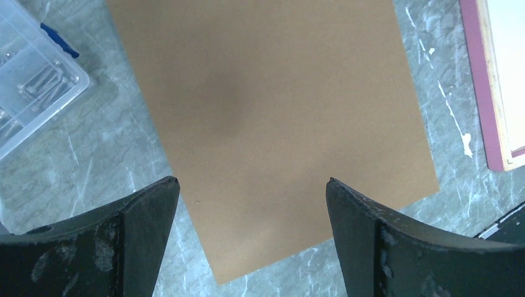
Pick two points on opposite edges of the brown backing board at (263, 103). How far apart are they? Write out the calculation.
Real span ≈ 30.2 cm
Opposite edges: (162, 143), (403, 49)
Span in the image = √((403 - 162)² + (143 - 49)²) = 259 px
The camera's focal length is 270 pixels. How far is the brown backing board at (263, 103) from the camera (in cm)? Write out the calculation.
Distance from the camera = focal length × real span / span in the image = 270 × 30.2 / 259 = 31.5 cm
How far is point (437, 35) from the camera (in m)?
0.330
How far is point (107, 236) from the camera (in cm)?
8.1
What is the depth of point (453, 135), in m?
0.347
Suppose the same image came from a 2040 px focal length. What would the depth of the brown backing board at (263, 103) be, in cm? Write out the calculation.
Distance from the camera = focal length × real span / span in the image = 2040 × 30.2 / 259 = 237.9 cm
